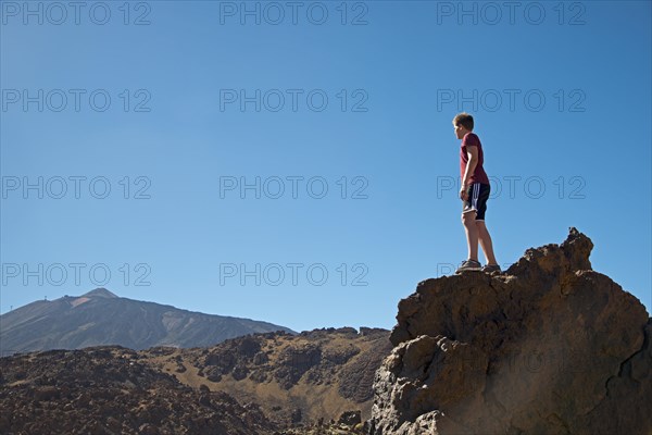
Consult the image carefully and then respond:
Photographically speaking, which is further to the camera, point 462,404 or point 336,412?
point 336,412

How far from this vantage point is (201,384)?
197 feet

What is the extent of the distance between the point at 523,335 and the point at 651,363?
143cm

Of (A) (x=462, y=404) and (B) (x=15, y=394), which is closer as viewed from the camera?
(A) (x=462, y=404)

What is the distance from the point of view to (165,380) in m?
56.9

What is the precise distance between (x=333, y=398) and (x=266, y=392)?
6.53m

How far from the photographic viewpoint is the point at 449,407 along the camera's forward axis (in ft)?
25.1

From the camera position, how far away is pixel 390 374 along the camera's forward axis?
27.9 ft

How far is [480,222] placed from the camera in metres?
8.95

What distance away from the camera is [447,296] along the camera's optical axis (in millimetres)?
8625

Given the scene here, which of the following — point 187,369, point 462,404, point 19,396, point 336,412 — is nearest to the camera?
point 462,404

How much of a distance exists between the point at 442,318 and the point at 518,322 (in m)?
0.95

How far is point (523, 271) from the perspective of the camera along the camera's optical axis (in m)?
8.80

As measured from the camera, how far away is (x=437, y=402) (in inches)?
303

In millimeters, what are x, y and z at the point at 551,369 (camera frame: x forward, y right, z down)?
(7891, 2550, 1714)

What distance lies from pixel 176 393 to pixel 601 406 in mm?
40678

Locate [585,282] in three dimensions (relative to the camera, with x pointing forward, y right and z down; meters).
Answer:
(8.45, 3.14, 0.78)

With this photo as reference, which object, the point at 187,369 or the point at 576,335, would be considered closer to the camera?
the point at 576,335

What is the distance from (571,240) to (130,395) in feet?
125

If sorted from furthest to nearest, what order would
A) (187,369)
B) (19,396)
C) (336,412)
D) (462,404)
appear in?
(187,369), (336,412), (19,396), (462,404)

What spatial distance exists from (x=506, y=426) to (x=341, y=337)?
2666 inches

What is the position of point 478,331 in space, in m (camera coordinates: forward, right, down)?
(8.23, 1.80, 1.34)

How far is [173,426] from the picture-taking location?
37.4m
